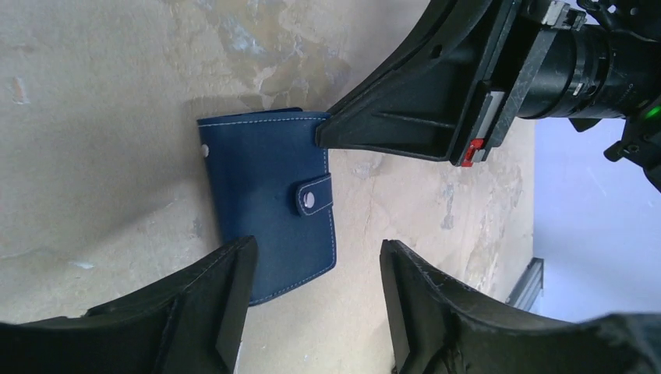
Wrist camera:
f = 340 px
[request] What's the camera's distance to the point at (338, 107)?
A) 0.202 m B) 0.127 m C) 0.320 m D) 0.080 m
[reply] A
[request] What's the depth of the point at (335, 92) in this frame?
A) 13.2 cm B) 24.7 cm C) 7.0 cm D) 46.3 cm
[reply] B
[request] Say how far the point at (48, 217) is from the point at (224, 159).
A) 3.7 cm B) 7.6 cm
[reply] B
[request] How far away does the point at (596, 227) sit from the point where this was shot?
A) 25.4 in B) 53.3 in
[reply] A
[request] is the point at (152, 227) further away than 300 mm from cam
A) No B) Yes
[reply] A
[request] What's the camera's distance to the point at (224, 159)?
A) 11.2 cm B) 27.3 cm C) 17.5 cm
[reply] C
